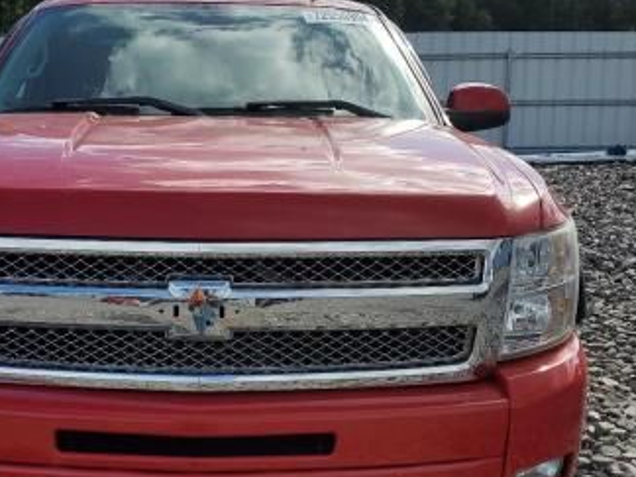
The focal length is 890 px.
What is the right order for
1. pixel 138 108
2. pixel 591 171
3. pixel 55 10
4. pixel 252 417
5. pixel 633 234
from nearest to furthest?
pixel 252 417, pixel 138 108, pixel 55 10, pixel 633 234, pixel 591 171

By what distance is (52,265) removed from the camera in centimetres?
191

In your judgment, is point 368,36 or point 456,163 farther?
point 368,36

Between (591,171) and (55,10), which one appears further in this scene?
(591,171)

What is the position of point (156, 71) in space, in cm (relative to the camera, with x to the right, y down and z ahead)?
(-59, -61, 317)

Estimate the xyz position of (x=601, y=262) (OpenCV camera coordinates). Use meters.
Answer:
(2.19, 0.18, 7.29)

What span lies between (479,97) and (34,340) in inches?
90.7

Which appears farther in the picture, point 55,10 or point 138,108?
point 55,10

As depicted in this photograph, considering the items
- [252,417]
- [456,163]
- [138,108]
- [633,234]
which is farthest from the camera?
[633,234]

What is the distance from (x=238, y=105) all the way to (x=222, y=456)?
1438 millimetres

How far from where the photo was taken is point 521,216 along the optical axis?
2144 mm

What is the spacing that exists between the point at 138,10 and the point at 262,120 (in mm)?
1060

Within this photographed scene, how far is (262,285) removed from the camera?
195 cm

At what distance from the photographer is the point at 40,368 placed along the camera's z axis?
1.94 m

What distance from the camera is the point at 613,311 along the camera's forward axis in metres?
5.82

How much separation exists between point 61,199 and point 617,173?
13.5 m

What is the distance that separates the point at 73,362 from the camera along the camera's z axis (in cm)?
196

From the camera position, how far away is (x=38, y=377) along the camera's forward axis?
6.35 feet

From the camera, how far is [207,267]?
195 centimetres

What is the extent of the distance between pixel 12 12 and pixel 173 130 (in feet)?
196

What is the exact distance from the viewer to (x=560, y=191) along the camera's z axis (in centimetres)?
1194

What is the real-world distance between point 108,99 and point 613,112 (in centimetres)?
1639

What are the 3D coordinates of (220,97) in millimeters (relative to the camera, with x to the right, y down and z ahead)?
(-340, -493, 3068)
